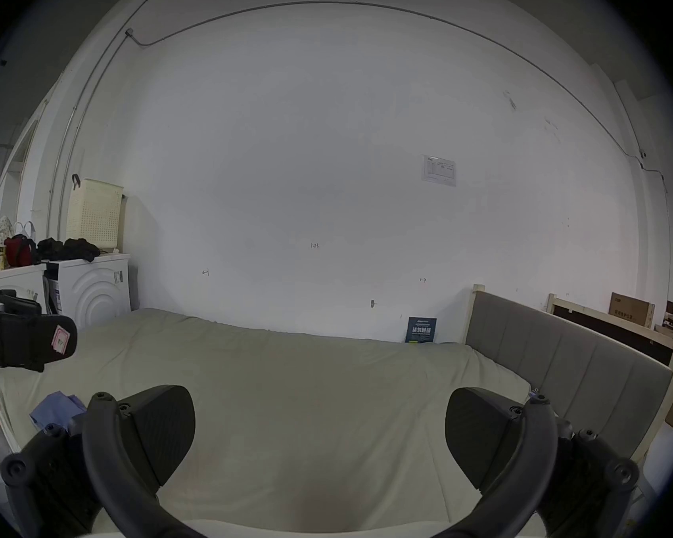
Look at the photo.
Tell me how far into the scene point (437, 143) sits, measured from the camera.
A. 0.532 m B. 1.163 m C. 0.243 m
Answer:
B. 1.163 m
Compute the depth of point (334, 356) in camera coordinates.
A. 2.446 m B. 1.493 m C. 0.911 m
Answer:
C. 0.911 m
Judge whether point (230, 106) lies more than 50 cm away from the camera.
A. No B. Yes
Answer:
B. Yes
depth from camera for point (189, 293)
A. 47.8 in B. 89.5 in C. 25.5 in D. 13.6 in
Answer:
A. 47.8 in
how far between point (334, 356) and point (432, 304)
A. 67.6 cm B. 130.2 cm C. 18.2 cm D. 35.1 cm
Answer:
A. 67.6 cm
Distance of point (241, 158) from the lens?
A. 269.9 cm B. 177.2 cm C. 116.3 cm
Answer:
C. 116.3 cm
